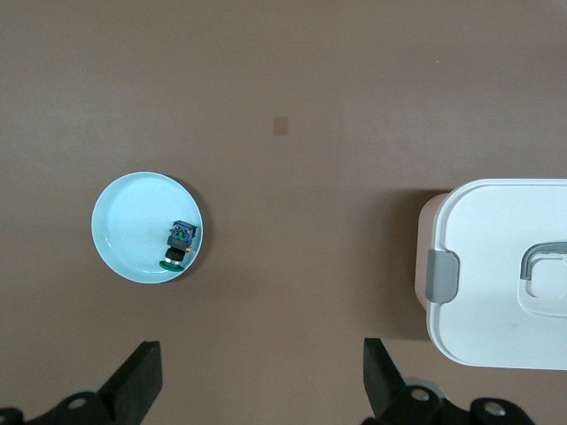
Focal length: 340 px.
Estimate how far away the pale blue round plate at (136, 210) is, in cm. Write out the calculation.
True span ≈ 18.5 cm
Opposite edges: (107, 187), (188, 268)
Span in pixels = √((188 - 107)² + (268 - 187)²) = 115 px
Depth = focal length · true span / span in pixels = 340 · 18.5 / 115 = 54.7 cm
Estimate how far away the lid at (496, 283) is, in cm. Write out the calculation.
True span ≈ 23.2 cm
Opposite edges: (496, 180), (496, 366)
Span in pixels = 366 - 180 = 186 px
Depth = focal length · true span / span in pixels = 340 · 23.2 / 186 = 42.4 cm
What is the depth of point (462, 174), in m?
0.55
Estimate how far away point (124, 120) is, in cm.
55.7
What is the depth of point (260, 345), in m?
0.59
